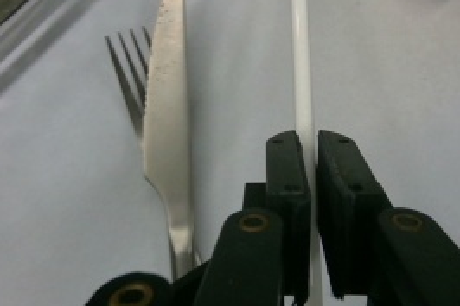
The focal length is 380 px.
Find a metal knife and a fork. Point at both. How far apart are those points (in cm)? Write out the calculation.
Metal knife: at (168, 94), depth ≈ 16.3 cm
Fork: at (128, 97), depth ≈ 18.2 cm
Offset in the image plane ≈ 2.5 cm
Depth offset = 18.2 − 16.3 = 1.9 cm
Straight-line distance = √(offset in the image plane² + depth offset²) = √(2.5² + 1.9²) = 3.1 cm
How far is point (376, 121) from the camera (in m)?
0.189
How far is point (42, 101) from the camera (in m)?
0.180
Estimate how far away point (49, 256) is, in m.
0.170
